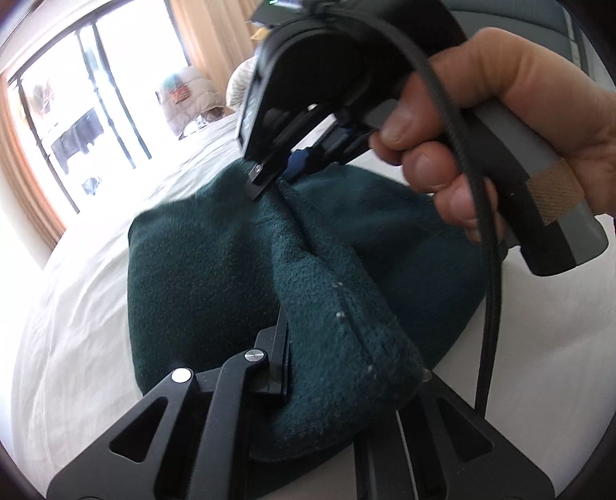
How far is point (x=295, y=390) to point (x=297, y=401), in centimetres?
0.4 centimetres
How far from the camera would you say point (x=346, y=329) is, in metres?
Estimated at 0.070 metres.
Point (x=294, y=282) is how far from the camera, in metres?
Roughly 0.096 metres.
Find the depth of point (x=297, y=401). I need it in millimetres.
Depth: 63 millimetres.
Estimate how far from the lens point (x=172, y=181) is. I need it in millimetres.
Somewhere near 591 millimetres.
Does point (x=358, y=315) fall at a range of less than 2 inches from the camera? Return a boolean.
False
